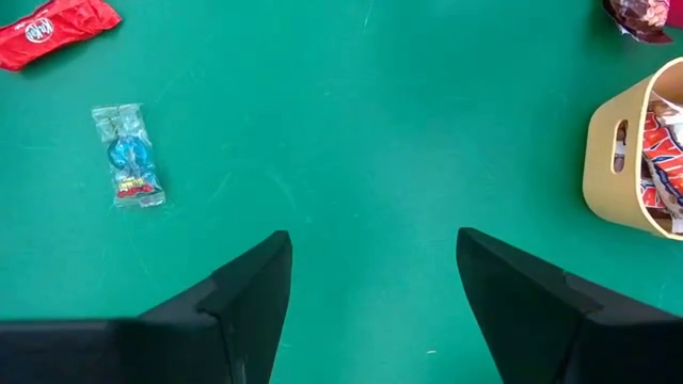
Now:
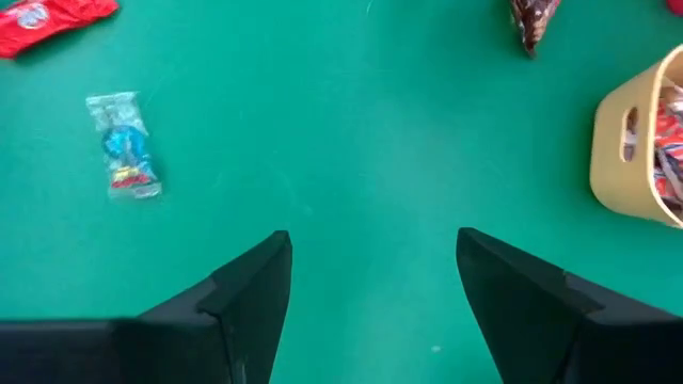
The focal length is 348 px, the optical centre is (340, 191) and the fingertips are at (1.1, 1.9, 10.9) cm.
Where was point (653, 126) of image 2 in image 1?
[641, 138]
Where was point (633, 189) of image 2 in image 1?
[623, 199]
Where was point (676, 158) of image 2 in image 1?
[664, 170]
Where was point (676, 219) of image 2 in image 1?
[659, 228]
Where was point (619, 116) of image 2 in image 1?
[611, 128]
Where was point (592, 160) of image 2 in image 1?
[585, 169]
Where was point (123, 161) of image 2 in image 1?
[128, 172]
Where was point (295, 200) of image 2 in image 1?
[294, 205]
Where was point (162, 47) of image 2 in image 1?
[165, 58]
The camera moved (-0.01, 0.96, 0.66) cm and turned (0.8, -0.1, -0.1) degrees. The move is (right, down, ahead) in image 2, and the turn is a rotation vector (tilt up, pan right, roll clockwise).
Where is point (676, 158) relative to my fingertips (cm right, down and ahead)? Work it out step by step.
Same point in image 1: (664, 170)
Lens distortion: small
With the camera's turn undone = (664, 170) rotated by (-0.8, 0.1, 0.1) degrees = (665, 175)
Shift in y = 175 - 158 = 17 px
Pixels from centre = 175 - 191 = -16 px
Depth = (focal length * move down - pixels from centre * move ahead) / shift = (348 * 0.96 - (-16) * 0.66) / 17 = (334.08 - (-10.56)) / 17 = 344.64 / 17 = 20.3 cm
Right of the camera ~ 19.8 cm
Down from the camera ~ -2.0 cm
Offset = (right, down, depth) - fingertips = (19.8, -2.0, 20.3) - (1.1, 1.9, 10.9) = (18.7, -3.9, 9.4) cm
Between the fingers? no
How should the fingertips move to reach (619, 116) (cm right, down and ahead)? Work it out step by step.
Same point in image 1: (611, 128)
Lens distortion: small
With the camera's turn undone = (611, 128) rotated by (-0.8, 0.1, 0.1) degrees = (611, 133)
Shift in y = 133 - 116 = 17 px
Pixels from centre = 133 - 191 = -58 px
Depth = (focal length * move down - pixels from centre * move ahead) / shift = (348 * 0.96 - (-58) * 0.66) / 17 = (334.08 - (-38.28)) / 17 = 372.36 / 17 = 21.9 cm
Right of the camera ~ 17.8 cm
Down from the camera ~ -4.8 cm
Offset = (right, down, depth) - fingertips = (17.8, -4.8, 21.9) - (1.1, 1.9, 10.9) = (16.7, -6.7, 11.0) cm
Between the fingers? no
